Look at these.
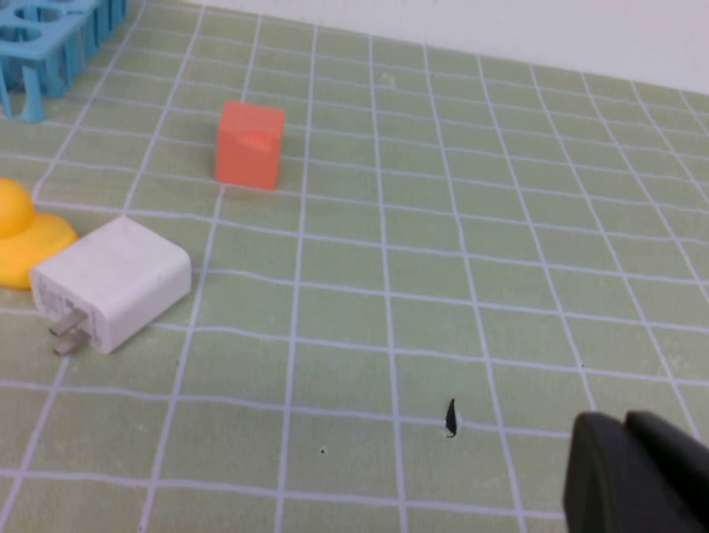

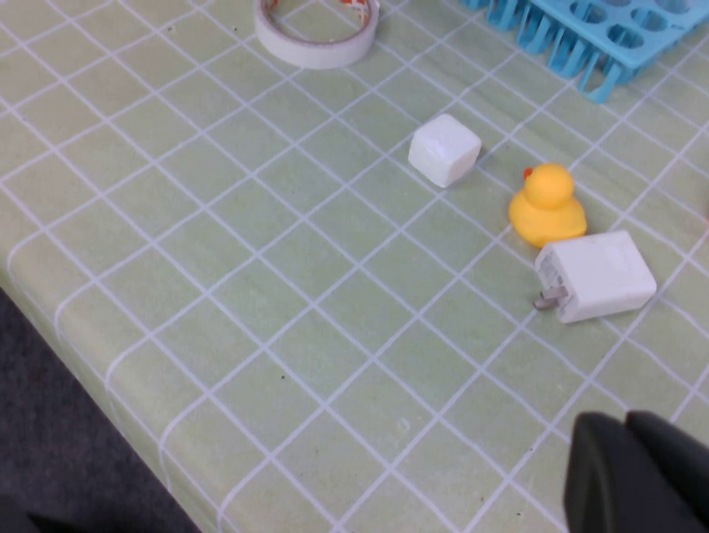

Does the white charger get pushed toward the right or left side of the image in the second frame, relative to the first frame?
Right

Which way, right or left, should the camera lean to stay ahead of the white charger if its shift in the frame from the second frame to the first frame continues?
Left

